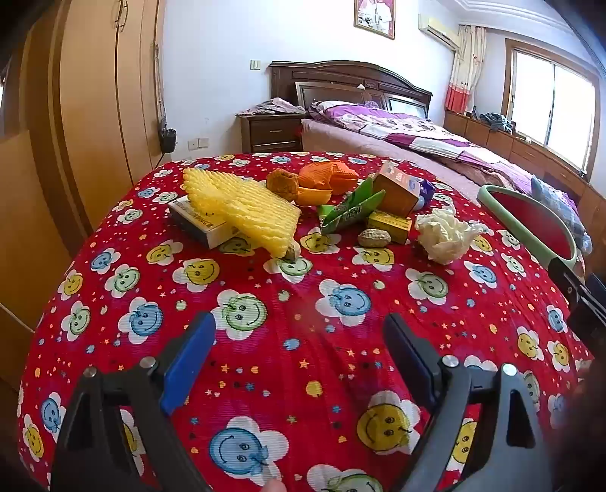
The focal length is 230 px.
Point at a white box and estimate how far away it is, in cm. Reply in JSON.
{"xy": [197, 223], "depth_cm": 18.7}
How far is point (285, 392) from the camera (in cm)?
10.3
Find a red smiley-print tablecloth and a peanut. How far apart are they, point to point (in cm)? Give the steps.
Red smiley-print tablecloth: at (303, 341), depth ≈ 12.7 cm
Peanut: at (374, 238), depth ≈ 19.4 cm
Gap in the image plane ≈ 8.8 cm
Depth gap = 19.4 - 12.7 = 6.7 cm
Total distance = √(gap in the image plane² + depth gap²) = √(8.8² + 6.7²) = 11.1 cm
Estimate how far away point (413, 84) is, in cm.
205.8
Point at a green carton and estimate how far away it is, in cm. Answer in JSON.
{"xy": [349, 207], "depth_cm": 20.1}
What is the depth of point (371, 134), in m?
1.231
